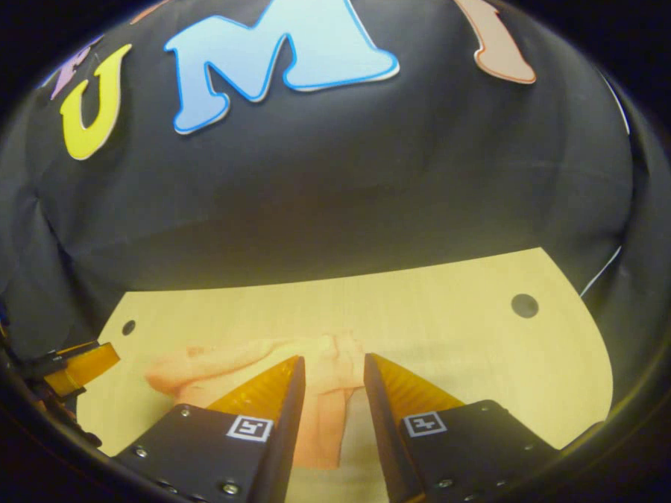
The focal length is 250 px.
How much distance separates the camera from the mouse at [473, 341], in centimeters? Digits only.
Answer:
Can't see any mouse
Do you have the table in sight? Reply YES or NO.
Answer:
YES
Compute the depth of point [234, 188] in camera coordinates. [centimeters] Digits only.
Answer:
27.2
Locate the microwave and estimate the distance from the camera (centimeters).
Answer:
Not found
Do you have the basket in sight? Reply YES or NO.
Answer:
NO
